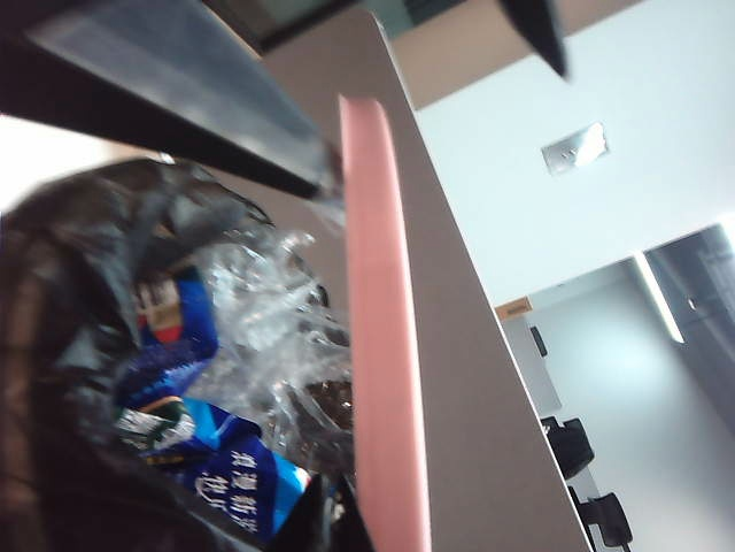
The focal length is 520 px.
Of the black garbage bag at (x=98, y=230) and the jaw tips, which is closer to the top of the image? The black garbage bag at (x=98, y=230).
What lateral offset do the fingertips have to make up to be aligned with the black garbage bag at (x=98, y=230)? Left 0.077m.
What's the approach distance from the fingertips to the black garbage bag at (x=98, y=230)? 0.080m.
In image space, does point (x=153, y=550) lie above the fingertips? No.
